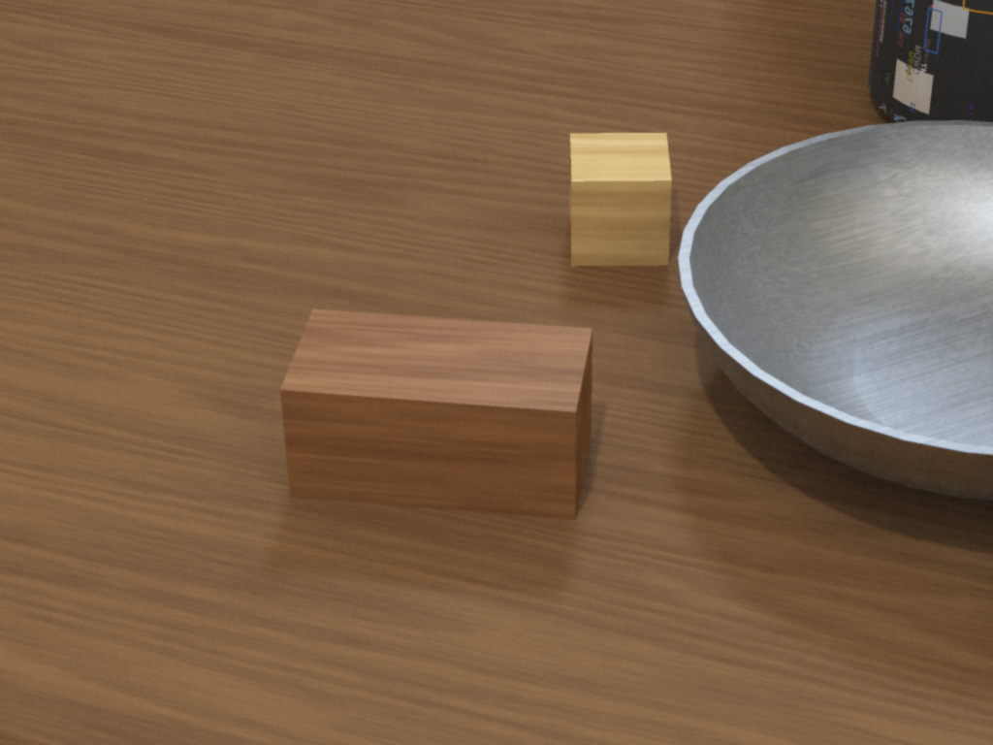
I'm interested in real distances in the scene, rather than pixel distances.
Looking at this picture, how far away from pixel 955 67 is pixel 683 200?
0.100m

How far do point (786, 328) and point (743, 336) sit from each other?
22 mm

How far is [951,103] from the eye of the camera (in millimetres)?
693

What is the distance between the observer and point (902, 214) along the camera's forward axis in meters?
0.636

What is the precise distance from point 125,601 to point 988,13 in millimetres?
339

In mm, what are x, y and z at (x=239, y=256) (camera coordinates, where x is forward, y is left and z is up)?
(659, 82, 37)

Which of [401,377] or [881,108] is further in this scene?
[881,108]

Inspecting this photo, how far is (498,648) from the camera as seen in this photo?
508mm

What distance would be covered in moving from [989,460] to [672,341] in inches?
5.38

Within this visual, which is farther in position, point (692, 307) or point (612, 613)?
point (692, 307)

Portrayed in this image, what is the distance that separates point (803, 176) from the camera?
627 millimetres

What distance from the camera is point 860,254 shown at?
24.80 inches

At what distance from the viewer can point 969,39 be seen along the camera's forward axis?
67.8cm

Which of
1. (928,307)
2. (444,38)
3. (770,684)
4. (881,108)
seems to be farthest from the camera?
(444,38)

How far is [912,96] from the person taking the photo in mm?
702

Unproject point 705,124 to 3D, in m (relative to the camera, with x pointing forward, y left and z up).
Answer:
(0.726, -0.073, 0.086)

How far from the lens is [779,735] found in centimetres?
48.2
